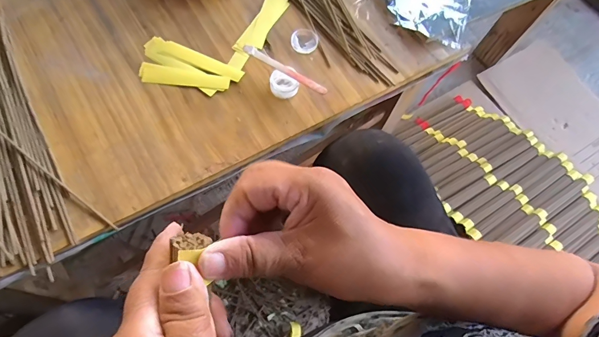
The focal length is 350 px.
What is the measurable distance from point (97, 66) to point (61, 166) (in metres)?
0.143

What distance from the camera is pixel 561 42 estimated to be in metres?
1.131

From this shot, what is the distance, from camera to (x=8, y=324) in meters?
0.489

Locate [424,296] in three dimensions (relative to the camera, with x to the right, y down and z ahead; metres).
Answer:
(0.070, 0.071, 0.196)

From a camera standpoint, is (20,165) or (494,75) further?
(494,75)

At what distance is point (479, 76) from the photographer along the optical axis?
105.6 cm

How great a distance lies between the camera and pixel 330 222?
0.589 ft

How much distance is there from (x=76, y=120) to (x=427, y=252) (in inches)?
16.25

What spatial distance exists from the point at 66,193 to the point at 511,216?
771 millimetres

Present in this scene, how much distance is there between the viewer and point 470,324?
0.746 ft

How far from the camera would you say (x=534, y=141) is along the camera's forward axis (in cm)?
78.7

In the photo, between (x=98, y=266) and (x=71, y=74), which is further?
(x=98, y=266)

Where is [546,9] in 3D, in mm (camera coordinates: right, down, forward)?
(598, -386, 848)

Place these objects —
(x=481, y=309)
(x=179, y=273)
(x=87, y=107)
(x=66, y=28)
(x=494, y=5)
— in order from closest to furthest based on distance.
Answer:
(x=179, y=273) < (x=481, y=309) < (x=87, y=107) < (x=66, y=28) < (x=494, y=5)

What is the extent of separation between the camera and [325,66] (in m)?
0.486

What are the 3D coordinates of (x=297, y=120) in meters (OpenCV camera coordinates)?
(-0.003, -0.061, 0.450)

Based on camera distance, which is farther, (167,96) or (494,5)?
(494,5)

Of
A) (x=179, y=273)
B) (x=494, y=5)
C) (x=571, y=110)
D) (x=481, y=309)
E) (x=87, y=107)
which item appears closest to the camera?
(x=179, y=273)

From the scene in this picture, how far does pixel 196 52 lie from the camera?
18.59 inches

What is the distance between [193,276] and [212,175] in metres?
0.251

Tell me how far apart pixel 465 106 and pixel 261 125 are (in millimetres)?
734

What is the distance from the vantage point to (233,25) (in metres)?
0.501

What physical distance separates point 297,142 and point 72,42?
323mm
